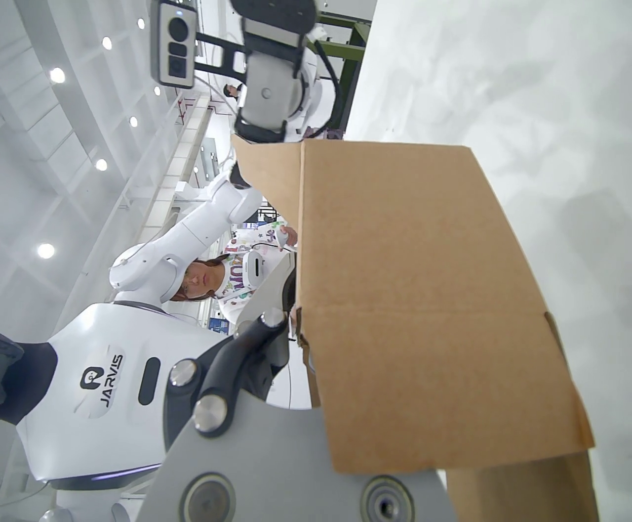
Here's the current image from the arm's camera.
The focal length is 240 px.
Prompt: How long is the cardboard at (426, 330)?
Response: Approximately 0.112 metres.

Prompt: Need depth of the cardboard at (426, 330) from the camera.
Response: That's 0.063 metres.

